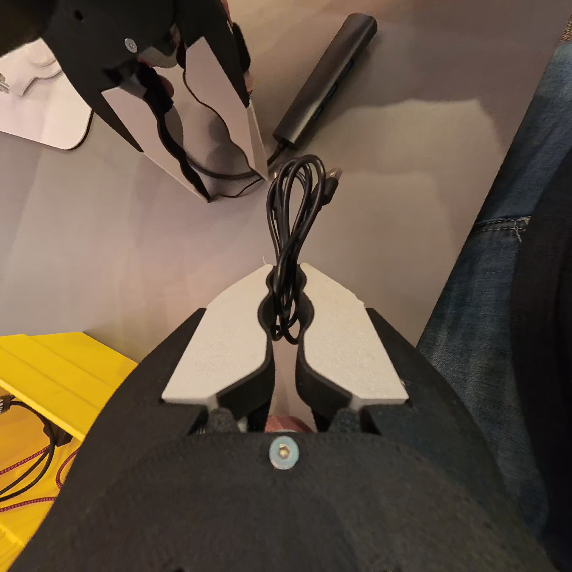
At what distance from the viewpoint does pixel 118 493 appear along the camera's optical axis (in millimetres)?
43

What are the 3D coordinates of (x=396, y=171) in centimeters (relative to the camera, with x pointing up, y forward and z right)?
(9.6, 20.1, 9.2)

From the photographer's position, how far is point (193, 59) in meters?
0.14

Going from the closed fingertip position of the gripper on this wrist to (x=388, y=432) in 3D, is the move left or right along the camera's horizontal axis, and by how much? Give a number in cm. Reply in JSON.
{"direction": "right", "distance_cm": 2.4}

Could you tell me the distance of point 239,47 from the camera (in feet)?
0.49

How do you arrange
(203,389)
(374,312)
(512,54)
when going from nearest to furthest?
(203,389)
(374,312)
(512,54)

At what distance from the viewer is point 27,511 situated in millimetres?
254

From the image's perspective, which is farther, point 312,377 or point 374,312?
point 374,312

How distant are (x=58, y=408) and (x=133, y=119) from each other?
204 millimetres

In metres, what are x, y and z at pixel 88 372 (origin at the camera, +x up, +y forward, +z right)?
(-0.077, 0.214, -0.176)

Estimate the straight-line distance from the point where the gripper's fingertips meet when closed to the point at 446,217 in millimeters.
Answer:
145

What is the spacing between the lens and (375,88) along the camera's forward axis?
204mm

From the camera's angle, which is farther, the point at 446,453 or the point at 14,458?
the point at 14,458

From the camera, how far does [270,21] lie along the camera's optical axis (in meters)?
0.23

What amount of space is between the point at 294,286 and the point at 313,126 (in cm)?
17.0

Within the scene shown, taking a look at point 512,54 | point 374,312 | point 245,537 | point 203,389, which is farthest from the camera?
point 512,54

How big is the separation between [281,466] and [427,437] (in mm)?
34

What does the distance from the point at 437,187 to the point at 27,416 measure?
463 millimetres

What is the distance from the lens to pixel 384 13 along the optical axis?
20.2 cm

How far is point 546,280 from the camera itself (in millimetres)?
170

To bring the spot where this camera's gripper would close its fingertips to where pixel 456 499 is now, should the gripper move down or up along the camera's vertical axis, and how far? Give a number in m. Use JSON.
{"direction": "down", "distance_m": 0.048}

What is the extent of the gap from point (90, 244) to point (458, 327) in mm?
390

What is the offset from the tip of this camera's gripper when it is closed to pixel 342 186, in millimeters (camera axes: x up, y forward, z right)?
(78, 69, 49)

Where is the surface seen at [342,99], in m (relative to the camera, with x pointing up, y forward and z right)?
(0.164, 0.211, 0.050)

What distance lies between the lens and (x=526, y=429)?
169 millimetres

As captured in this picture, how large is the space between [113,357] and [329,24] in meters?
0.38

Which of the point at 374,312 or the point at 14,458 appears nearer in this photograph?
the point at 374,312
